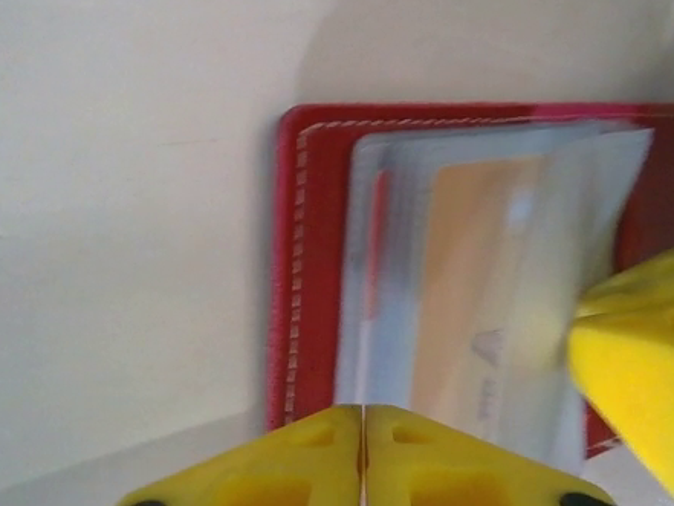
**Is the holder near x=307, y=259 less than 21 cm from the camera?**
Yes.

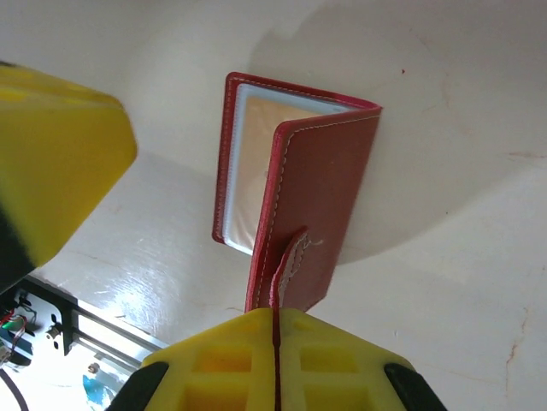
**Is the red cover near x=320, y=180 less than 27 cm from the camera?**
Yes.

